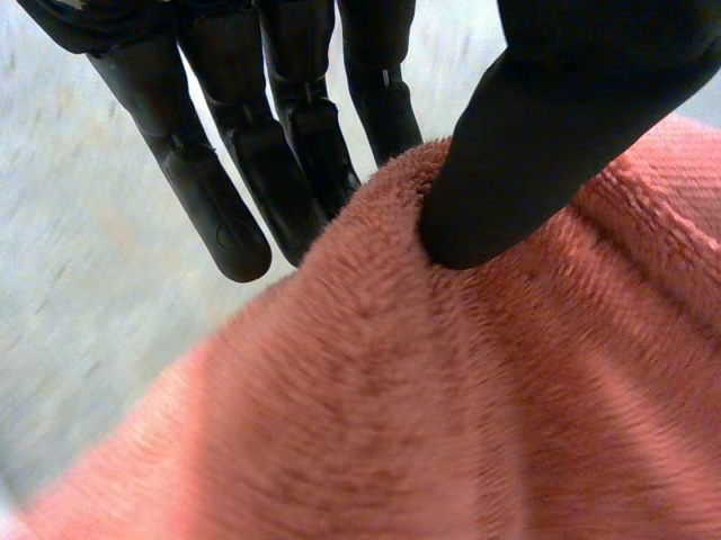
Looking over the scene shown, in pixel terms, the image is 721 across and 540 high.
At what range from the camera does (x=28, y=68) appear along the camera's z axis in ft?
1.837

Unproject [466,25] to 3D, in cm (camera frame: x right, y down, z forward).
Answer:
(15.4, -36.5, 64.3)

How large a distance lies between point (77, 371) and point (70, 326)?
0.051 metres

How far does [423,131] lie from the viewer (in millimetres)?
589

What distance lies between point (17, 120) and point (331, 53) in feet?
1.335

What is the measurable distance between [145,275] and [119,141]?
0.179m

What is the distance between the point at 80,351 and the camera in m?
0.477

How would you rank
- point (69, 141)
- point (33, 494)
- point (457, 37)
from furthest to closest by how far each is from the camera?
point (457, 37), point (69, 141), point (33, 494)

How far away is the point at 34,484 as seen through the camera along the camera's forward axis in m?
0.442

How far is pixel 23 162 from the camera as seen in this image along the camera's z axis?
52.9cm

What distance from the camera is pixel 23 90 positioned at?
552 mm

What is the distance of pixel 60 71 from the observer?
563 millimetres

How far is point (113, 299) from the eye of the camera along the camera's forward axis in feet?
1.621

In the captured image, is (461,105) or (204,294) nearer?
(204,294)

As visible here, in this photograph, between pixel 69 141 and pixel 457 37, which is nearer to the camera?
pixel 69 141

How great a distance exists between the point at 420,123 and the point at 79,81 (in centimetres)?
44.5

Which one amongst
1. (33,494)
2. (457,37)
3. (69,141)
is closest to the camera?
(33,494)

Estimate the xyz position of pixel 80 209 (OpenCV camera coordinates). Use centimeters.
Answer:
(-33.2, -7.6, 51.8)

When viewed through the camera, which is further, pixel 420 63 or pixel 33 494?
pixel 420 63

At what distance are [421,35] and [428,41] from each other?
0.042 ft

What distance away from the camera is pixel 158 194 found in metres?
0.532

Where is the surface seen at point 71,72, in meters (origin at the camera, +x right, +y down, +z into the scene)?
(-0.374, -0.260, 0.564)

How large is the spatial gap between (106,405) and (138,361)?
5.4 centimetres
